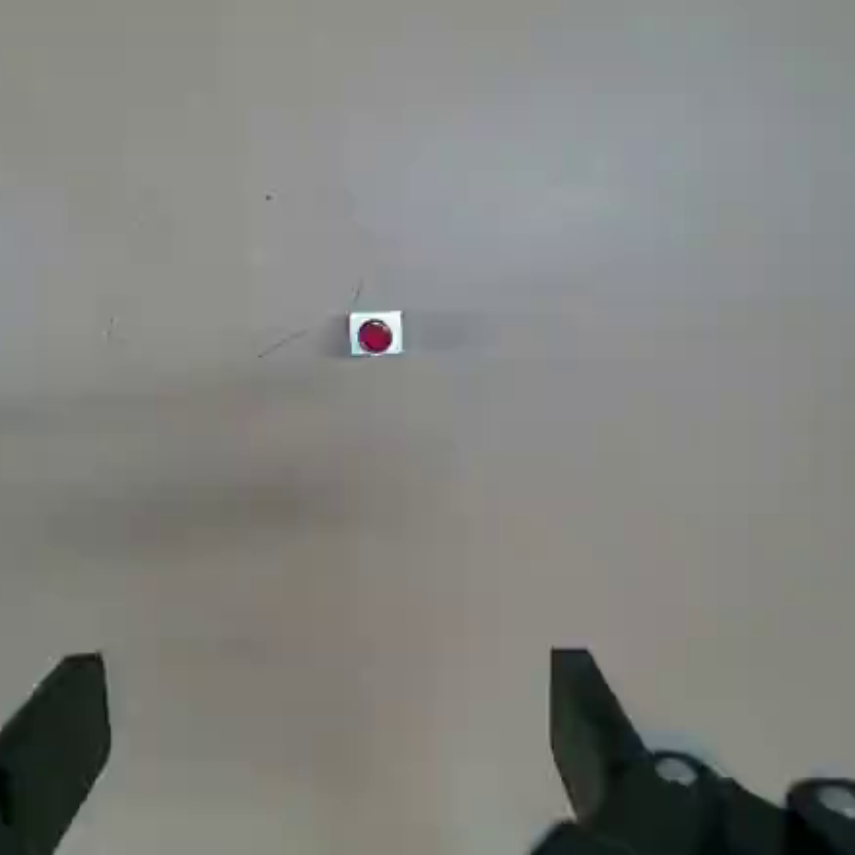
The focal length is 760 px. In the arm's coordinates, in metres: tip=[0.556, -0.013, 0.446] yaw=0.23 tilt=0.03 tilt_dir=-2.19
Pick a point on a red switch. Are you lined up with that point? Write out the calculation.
Red switch: pixel (374, 335)
Spot straight below the gripper: (382, 383)
Error right in the image ≈ -0.003 m
Error up in the image ≈ 0.043 m
Image right, in the arm's axes = (cos(yaw), sin(yaw)) = (cos(0.23), sin(0.23)) = (0.974, 0.228)
Image up, in the arm's axes = (-sin(yaw), cos(yaw)) = (-0.228, 0.974)
Move = error right · image right + error up · image up = -0.003 · (0.974, 0.228) + 0.043 · (-0.228, 0.974) = (-0.013, 0.041) m
Goal = tip + move = (0.556, -0.013) + (-0.013, 0.041) = (0.543, 0.028) m
Distance to move = √((-0.013)² + 0.041²) = 0.043 m
Lined up (within 0.02 m)? 0.043 ≥ 0.02, so no
